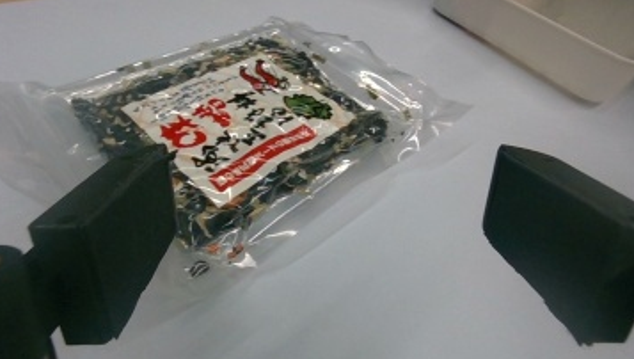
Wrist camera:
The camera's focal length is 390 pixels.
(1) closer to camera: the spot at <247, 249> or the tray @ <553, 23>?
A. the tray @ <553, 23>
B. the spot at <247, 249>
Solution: B. the spot at <247, 249>
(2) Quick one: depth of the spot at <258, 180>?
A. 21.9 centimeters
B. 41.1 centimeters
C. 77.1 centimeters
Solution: A. 21.9 centimeters
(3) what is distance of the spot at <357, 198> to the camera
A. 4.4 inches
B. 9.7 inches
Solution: B. 9.7 inches
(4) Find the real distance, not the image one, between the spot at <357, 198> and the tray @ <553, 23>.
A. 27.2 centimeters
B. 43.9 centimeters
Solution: A. 27.2 centimeters
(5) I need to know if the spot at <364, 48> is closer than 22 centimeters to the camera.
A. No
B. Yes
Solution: A. No
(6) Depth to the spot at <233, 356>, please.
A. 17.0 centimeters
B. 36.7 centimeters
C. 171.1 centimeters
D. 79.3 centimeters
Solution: A. 17.0 centimeters
